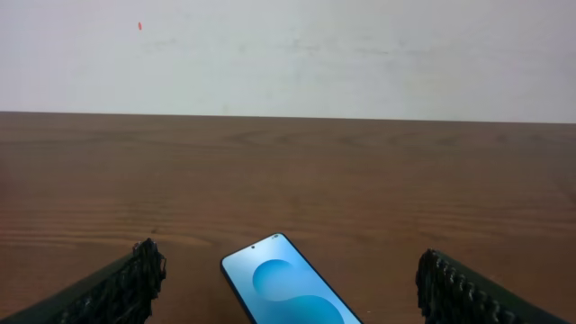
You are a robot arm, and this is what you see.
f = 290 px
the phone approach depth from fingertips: 4.4 inches
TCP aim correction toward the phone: 0.2 inches to the left, then 5.9 inches down
